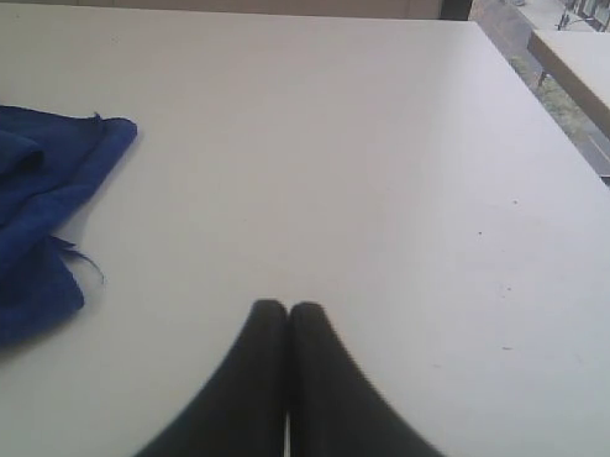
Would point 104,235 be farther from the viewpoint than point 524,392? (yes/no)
yes
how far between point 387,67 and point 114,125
roughly 11.0 inches
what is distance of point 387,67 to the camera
roughly 23.8 inches
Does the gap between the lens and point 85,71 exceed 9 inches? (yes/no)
yes
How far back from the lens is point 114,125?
roughly 18.5 inches
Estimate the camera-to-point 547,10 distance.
roughly 95.0 inches
